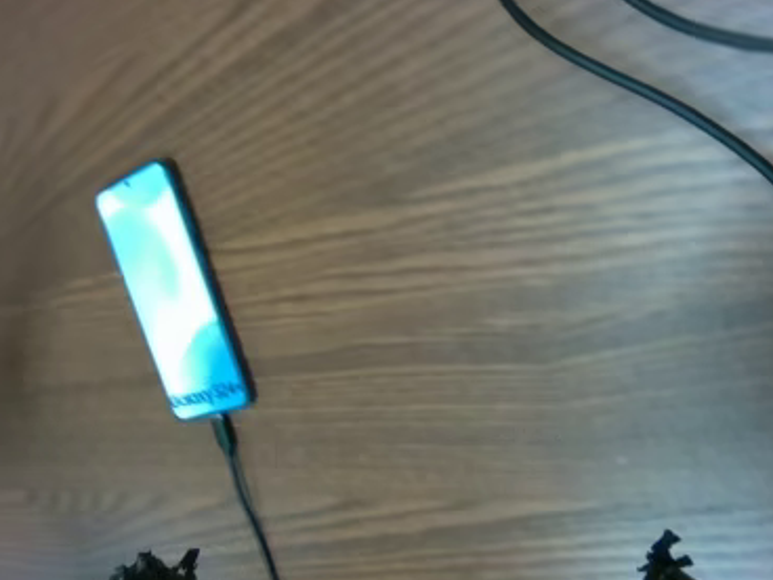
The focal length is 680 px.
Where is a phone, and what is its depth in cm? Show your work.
Pixel: (143, 206)
Endpoints: (131, 173), (215, 413)
Size in the image = √((215 − 131)² + (413 − 173)²) = 254 px
True size ≈ 15.7 cm
Depth = focal length × true size ÷ size in the image = 680 × 15.7 ÷ 254 = 42.0 cm
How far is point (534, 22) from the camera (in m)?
0.286
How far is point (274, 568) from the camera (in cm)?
46.1
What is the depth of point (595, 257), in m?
0.301
